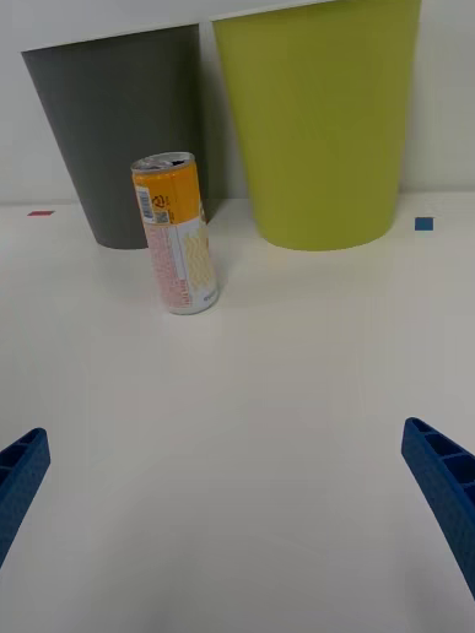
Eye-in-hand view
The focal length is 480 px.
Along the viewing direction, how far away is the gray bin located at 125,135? approx. 49.1 centimeters
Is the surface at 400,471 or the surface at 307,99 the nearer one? the surface at 400,471
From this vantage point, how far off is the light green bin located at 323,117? approx. 42.5 centimeters
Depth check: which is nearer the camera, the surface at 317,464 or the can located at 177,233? the surface at 317,464
